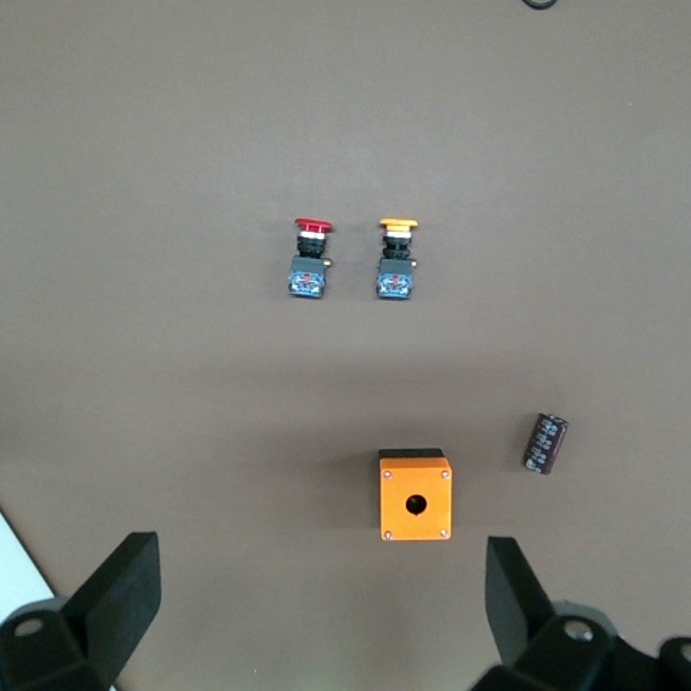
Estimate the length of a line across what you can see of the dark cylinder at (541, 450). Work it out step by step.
Real span ~ 6.5 cm
Opposite edges: (533, 472), (554, 417)
Span in pixels = sqrt((554 - 533)**2 + (472 - 417)**2) = 59 px
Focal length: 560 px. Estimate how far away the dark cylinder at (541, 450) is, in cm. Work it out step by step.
Distance from the camera = focal length * real span / span in pixels = 560 * 6.5 / 59 = 61.7 cm
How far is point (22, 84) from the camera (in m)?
0.56
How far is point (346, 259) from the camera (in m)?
0.59
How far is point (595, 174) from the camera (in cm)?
58.2
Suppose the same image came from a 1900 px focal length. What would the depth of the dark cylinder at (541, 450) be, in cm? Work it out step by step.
Distance from the camera = focal length * real span / span in pixels = 1900 * 6.5 / 59 = 209.3 cm
